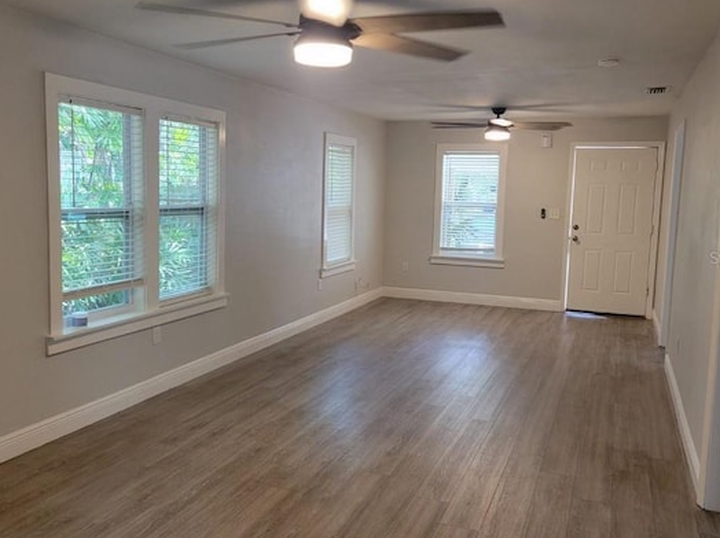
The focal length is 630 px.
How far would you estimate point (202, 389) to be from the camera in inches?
177

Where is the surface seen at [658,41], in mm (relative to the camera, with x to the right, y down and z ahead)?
(1705, -1300, 3593)

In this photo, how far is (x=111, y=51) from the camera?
3.76m

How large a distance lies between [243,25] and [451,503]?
270cm

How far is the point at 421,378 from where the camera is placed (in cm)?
497

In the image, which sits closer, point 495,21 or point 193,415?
point 495,21

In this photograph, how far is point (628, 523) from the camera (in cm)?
289

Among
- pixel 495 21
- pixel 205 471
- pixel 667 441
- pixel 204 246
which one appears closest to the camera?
pixel 495 21

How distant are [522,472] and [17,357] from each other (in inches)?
109

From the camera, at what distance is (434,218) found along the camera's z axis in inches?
324

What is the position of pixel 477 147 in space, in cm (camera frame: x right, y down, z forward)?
(148, -154, 791)

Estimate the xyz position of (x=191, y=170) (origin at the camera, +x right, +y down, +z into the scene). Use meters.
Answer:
(-1.25, -0.73, 4.60)

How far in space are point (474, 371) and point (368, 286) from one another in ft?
10.2

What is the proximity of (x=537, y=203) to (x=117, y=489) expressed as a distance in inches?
238

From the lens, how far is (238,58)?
423 centimetres

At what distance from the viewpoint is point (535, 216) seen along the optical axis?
7.74 metres

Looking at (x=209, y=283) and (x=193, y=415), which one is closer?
(x=193, y=415)

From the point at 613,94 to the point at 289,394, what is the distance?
3752mm

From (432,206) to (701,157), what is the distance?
441cm

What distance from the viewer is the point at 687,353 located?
13.1 feet

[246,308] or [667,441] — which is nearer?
[667,441]

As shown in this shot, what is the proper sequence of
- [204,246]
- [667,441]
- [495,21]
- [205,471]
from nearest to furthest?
1. [495,21]
2. [205,471]
3. [667,441]
4. [204,246]

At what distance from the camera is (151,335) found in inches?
169
